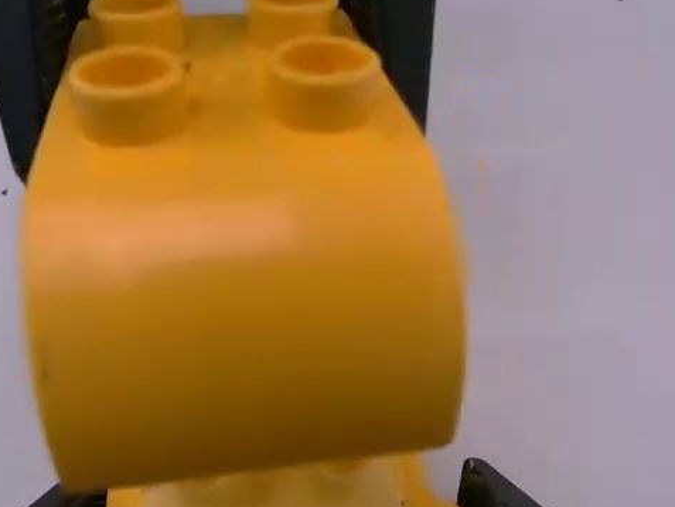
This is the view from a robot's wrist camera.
Q1. gripper aperture needed for the yellow block located at (x=244, y=302)? Tell me briefly.
A1. Close to 0.033 meters.

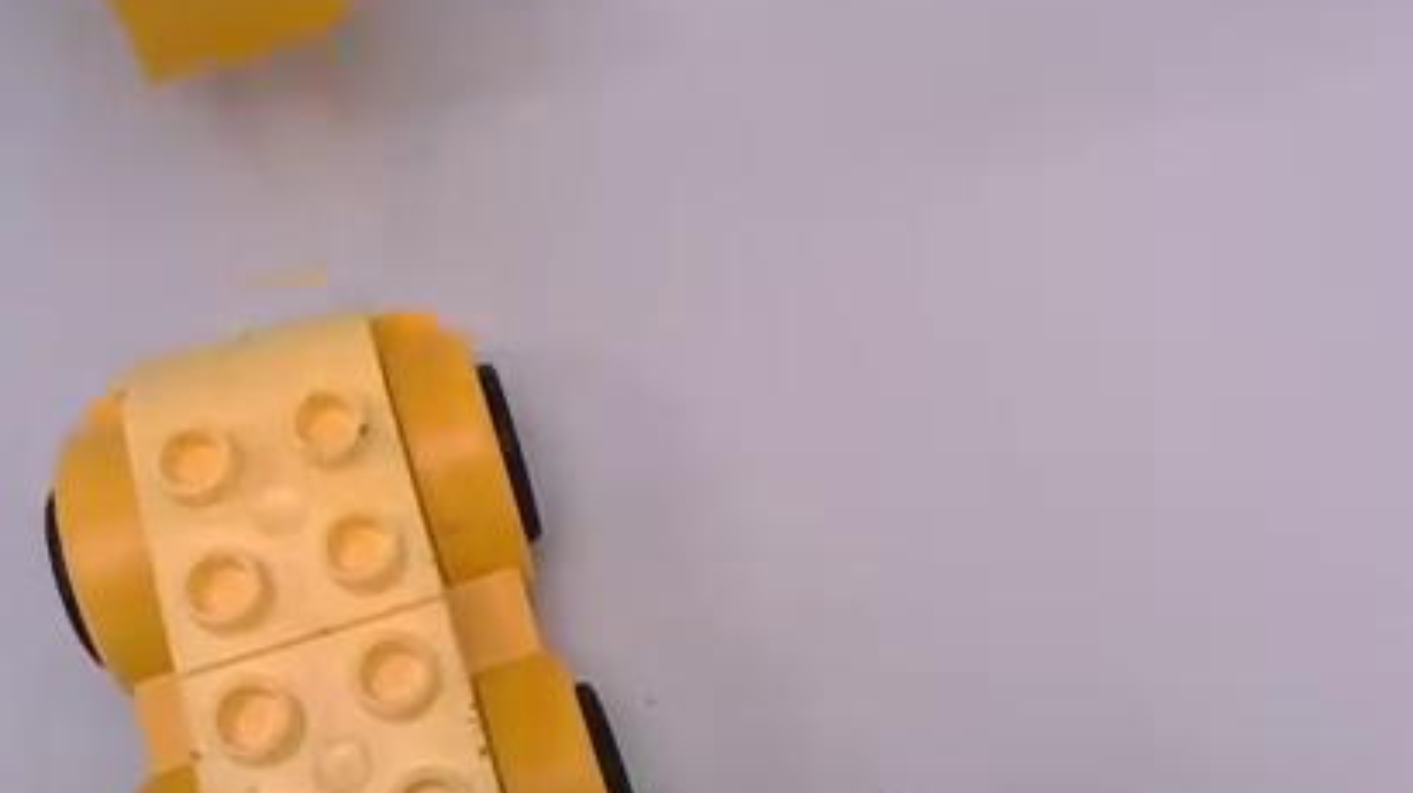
Q2. gripper aperture needed for the pale yellow block located at (x=280, y=515)? Tell me briefly.
A2. Close to 0.031 meters.

